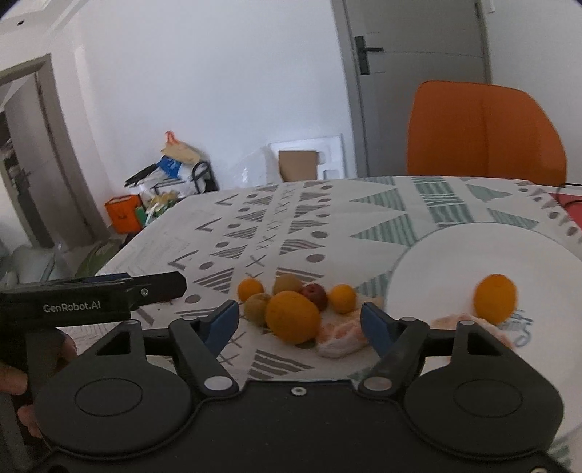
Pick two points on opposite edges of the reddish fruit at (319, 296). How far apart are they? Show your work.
Actual span ≈ 2.4 cm
Opposite edges: (306, 285), (327, 304)
Span in the image = sqrt((327 - 306)^2 + (304 - 285)^2) = 28 px
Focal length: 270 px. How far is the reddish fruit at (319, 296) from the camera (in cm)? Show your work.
Depth = focal length * actual span / span in the image = 270 * 2.4 / 28 = 23.1 cm
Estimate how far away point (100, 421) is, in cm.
3.4
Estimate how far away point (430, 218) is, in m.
0.30
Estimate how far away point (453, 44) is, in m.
1.02
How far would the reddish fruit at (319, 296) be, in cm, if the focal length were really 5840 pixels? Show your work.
Depth = focal length * actual span / span in the image = 5840 * 2.4 / 28 = 500.6 cm
